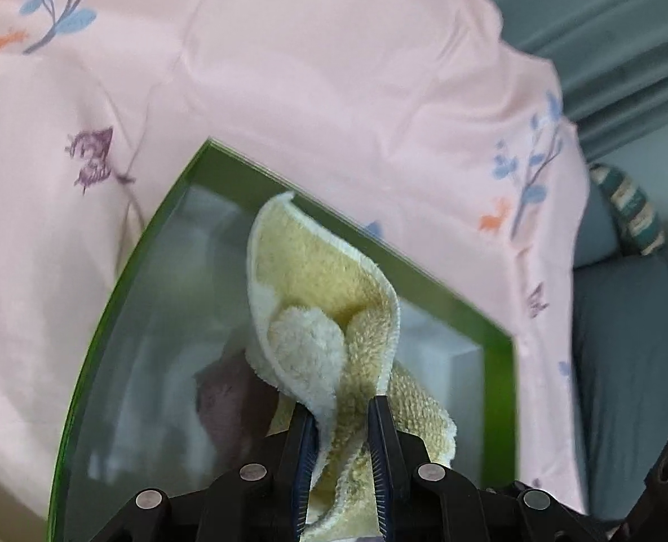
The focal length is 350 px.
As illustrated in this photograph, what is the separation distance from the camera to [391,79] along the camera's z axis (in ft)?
1.058

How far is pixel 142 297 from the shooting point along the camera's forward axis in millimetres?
167

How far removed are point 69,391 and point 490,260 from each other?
1.484ft

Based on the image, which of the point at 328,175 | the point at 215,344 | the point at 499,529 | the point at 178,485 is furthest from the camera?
the point at 328,175

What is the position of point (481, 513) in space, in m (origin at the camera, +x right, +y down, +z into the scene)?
(0.030, 0.049, 0.054)

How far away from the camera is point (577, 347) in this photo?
0.654 metres

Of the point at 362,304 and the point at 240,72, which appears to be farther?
the point at 240,72

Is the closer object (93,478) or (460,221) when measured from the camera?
(93,478)

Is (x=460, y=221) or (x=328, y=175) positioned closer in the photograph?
(x=328, y=175)

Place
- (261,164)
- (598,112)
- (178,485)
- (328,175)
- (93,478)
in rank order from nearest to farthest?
(93,478) < (178,485) < (261,164) < (328,175) < (598,112)

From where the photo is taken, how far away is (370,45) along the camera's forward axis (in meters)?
0.293

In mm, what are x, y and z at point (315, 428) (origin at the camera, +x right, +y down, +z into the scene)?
(-6, 49, 102)

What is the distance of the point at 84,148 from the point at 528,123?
1.620ft

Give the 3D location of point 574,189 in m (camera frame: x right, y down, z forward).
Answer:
(0.417, -0.158, 0.494)

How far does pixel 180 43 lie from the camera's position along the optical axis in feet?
0.778

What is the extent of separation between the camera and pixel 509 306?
0.424 m

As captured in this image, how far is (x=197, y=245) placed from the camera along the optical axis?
200 millimetres

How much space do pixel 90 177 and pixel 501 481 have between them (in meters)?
0.340

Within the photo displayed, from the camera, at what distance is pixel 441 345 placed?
28.5 cm

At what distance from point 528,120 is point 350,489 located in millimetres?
487

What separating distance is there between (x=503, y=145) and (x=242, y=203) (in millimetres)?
378

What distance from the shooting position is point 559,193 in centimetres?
46.1

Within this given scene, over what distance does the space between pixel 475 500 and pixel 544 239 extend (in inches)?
20.15
